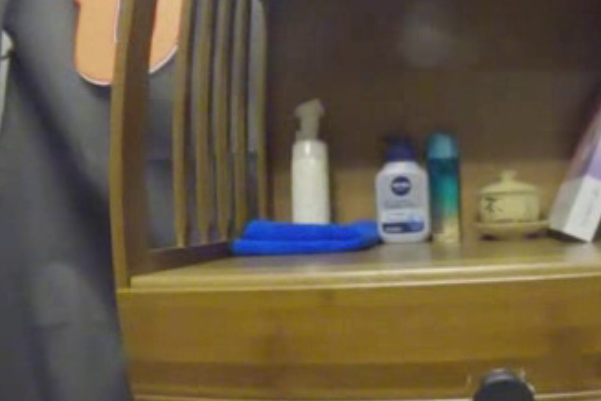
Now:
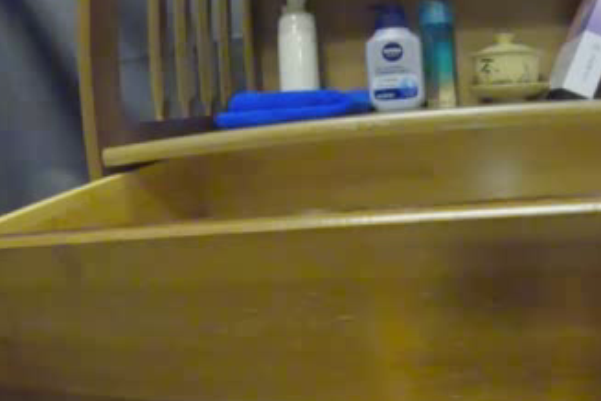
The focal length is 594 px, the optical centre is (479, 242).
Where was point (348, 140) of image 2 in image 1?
[357, 289]
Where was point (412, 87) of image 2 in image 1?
[419, 222]
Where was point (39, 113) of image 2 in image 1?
[49, 205]
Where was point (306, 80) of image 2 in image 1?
[317, 211]
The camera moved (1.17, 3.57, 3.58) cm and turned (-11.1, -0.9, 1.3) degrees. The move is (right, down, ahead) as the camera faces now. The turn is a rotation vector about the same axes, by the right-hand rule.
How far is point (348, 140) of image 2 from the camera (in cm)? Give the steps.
In image 1: (357, 289)
Lens distortion: too large to triangulate
Estimated depth ≈ 35.8 cm
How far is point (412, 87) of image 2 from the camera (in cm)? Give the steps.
In image 1: (419, 222)
Lens distortion: too large to triangulate
Estimated depth ≈ 65.3 cm
